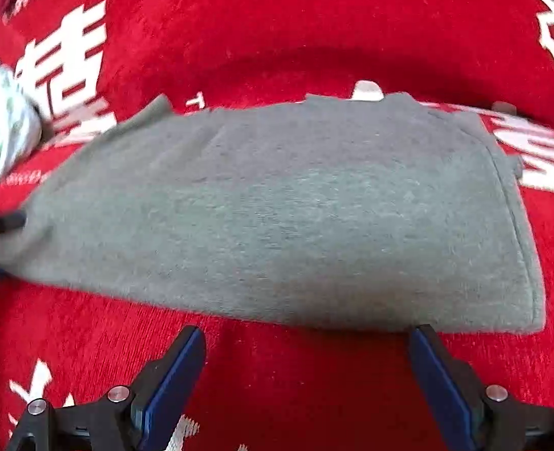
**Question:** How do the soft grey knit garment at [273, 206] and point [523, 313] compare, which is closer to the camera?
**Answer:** point [523, 313]

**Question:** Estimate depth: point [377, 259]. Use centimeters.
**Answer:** 14.8

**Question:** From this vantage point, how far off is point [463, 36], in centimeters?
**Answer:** 25.6

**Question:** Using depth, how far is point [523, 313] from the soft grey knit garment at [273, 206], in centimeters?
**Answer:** 14.9

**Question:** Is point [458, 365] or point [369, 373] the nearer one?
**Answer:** point [458, 365]

